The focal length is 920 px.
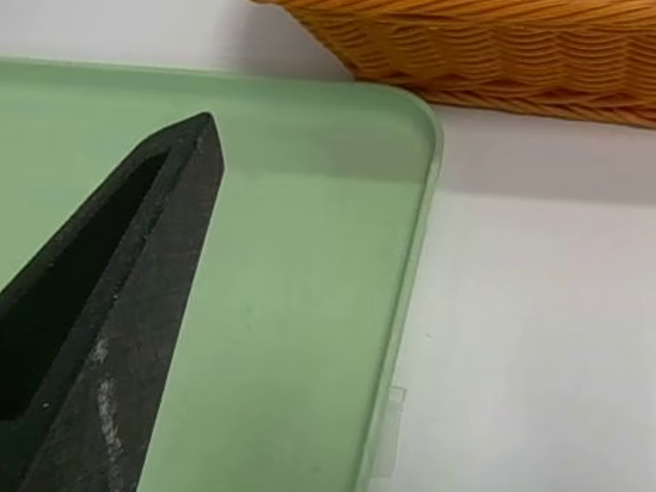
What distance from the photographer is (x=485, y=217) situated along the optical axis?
355 millimetres

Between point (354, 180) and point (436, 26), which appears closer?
point (436, 26)

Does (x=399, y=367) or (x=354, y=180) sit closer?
(x=399, y=367)

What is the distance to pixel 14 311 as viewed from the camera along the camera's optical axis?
0.309ft

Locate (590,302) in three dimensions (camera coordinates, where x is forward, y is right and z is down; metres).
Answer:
(0.320, 0.094, 0.021)

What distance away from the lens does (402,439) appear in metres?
0.300

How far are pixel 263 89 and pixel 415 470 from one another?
18.5 centimetres

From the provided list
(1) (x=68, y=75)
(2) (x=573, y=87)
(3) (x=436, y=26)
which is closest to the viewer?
(3) (x=436, y=26)

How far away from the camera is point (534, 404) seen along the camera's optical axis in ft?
0.981

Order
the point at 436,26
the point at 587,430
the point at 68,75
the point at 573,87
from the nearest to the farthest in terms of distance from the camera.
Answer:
the point at 587,430 → the point at 436,26 → the point at 573,87 → the point at 68,75

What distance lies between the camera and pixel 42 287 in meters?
0.097

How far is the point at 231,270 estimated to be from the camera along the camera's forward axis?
1.159 ft

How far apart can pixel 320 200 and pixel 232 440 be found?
10.4 cm

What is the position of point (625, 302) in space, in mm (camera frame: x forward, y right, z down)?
(318, 107, 21)

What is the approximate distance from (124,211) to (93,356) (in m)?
0.024

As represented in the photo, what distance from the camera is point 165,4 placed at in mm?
465

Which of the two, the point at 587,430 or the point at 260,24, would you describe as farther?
the point at 260,24

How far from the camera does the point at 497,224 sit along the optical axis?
1.151 feet

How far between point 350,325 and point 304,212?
0.058 m

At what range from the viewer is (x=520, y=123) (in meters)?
0.384

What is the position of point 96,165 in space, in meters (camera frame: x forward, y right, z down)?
(0.400, -0.094, -0.034)

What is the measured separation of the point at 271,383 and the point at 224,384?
16mm
